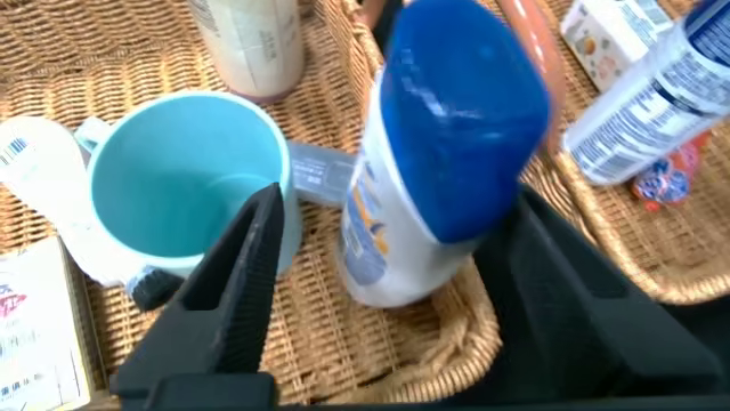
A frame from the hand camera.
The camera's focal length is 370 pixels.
need distance the spot at pixel (183, 196) to the teal cup near (183, 182)
Report lengths in m. A rough figure will do. -> 0.01
The spot at pixel (568, 311) and the teal cup near (183, 182): which one is nearer to the camera? -> spot at pixel (568, 311)
How far is the spot at pixel (183, 196) from where the picture was taken? Report lengths in m. A rough figure will do. -> 0.20
What's the camera depth reading for the spot at pixel (630, 207)? Report lengths in m. A rough figure will do. -> 0.25
Estimate depth: the spot at pixel (564, 363). Report lengths in m. A rough figure will do. -> 0.08
Measure the spot at pixel (564, 363) to the spot at pixel (630, 207), straight line. Report lengths in m. A rough figure will do. -> 0.22
